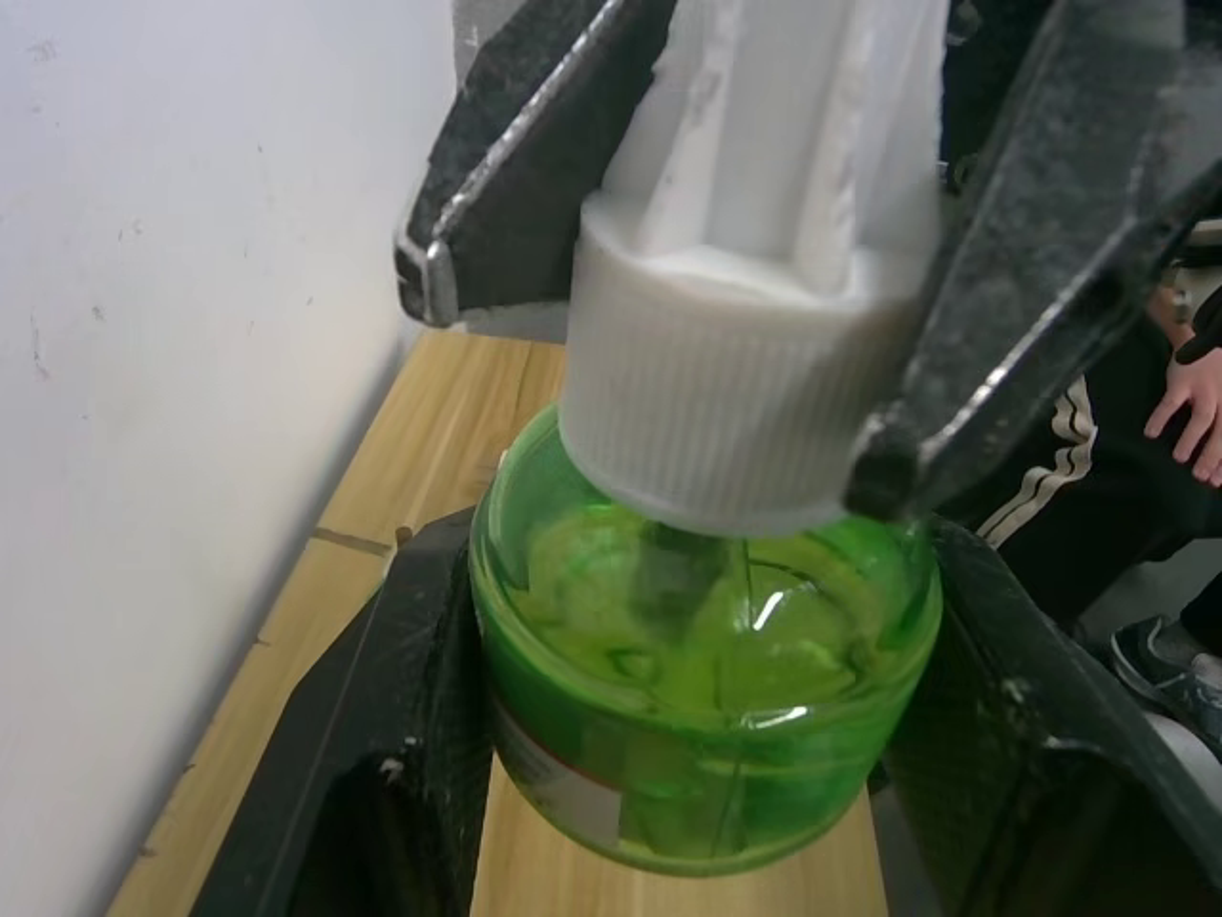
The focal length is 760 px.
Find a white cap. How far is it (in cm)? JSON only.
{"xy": [757, 247], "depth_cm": 5.3}
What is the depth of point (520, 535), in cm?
6.5
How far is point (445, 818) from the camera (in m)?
0.060
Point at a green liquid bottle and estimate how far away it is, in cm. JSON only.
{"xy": [701, 692], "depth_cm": 5.9}
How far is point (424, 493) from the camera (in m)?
0.462
